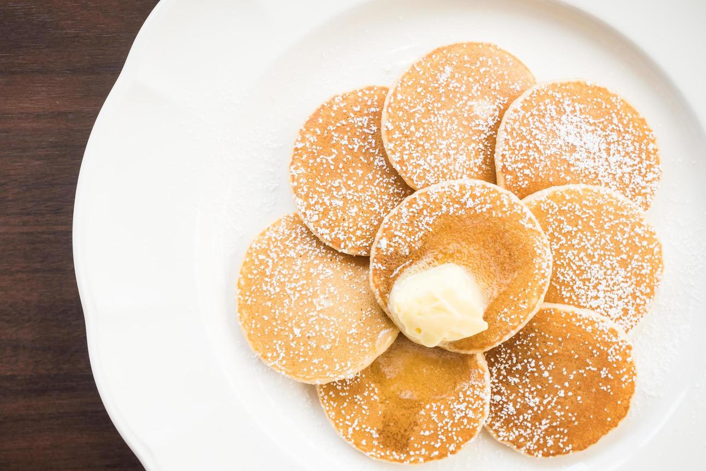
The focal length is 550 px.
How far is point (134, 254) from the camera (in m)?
0.234
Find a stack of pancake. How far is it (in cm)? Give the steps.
Position in the image: (478, 219)
Opposite edges: (312, 383), (636, 113)
Span in the image = sqrt((636 - 312)**2 + (383 - 113)**2) = 422 px
Physical span ~ 17.3 cm
Distance = focal length * physical span / span in the image = 550 * 17.3 / 422 = 22.5 cm
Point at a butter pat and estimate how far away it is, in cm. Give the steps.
Position in the image: (437, 305)
Opposite edges: (389, 304), (484, 306)
Span in the image = sqrt((484 - 389)**2 + (306 - 304)**2) = 95 px
Physical span ~ 3.5 cm
Distance = focal length * physical span / span in the image = 550 * 3.5 / 95 = 20.3 cm
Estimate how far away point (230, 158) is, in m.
0.244
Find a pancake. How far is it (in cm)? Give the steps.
Position in the image: (468, 246)
Opposite edges: (387, 215), (546, 287)
Span in the image = sqrt((546 - 387)**2 + (287 - 215)**2) = 175 px
Physical span ~ 6.8 cm
Distance = focal length * physical span / span in the image = 550 * 6.8 / 175 = 21.4 cm
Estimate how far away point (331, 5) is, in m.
0.238
